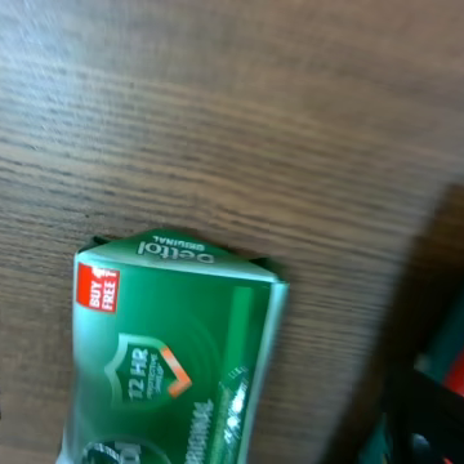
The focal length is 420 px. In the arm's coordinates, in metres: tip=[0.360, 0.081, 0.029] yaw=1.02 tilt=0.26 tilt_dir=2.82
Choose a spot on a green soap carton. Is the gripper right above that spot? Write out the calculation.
Green soap carton: pixel (166, 361)
Where the gripper would land: (187, 352)
Gap right in the picture ≈ -0.006 m
Gap up in the picture ≈ -0.002 m
Picture right, in the arm's axes = (cos(yaw), sin(yaw)) = (cos(1.02), sin(1.02)) = (0.523, 0.852)
Picture up, in the arm's axes = (-sin(yaw), cos(yaw)) = (-0.852, 0.523)
Move = gap right * picture right + gap up * picture up = -0.006 * (0.523, 0.852) + (-0.002) * (-0.852, 0.523) = (-0.001, -0.006) m
Target = tip + move = (0.360, 0.081) + (-0.001, -0.006) = (0.359, 0.075) m
Length of the move = sqrt((-0.001)^2 + (-0.006)^2) = 0.006 m
Lined up (within 0.02 m)? 0.006 < 0.02, so yes
